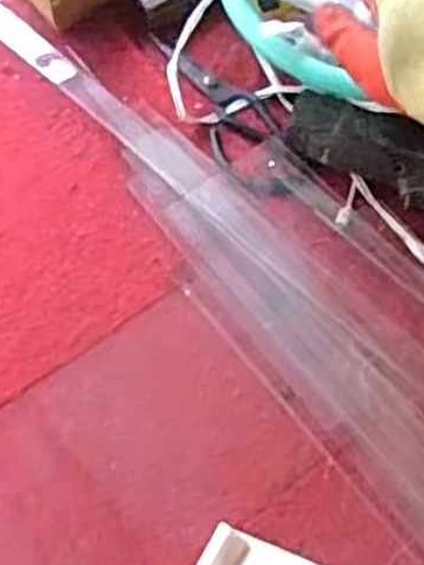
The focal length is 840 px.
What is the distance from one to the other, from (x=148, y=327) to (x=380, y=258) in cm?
19.2

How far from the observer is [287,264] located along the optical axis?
670 mm

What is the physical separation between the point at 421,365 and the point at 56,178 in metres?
0.348

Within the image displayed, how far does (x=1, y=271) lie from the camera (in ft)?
2.292

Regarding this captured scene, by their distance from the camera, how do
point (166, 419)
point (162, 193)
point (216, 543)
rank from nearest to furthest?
point (216, 543) → point (166, 419) → point (162, 193)

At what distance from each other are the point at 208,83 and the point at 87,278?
21.3 centimetres

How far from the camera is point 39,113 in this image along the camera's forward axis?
2.500 feet

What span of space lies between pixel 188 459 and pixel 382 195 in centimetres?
26.1

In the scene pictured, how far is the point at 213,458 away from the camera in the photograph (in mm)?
622

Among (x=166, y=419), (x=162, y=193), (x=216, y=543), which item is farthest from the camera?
(x=162, y=193)

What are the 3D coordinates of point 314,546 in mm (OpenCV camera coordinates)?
(70, 180, 581)

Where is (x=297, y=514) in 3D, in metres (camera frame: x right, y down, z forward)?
(0.060, 0.161, 0.593)

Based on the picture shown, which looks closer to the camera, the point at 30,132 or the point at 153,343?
the point at 153,343

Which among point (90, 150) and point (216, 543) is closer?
point (216, 543)

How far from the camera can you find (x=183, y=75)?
760 millimetres

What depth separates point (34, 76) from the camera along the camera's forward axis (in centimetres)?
78.0

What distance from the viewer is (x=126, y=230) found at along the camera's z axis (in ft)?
2.325

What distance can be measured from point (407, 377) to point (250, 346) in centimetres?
11.9

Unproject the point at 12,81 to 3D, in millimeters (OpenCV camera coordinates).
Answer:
(-185, -187, 779)

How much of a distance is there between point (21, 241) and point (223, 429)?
23.6 cm

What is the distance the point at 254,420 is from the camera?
626mm

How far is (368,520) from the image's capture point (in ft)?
1.920

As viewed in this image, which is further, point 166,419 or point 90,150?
point 90,150
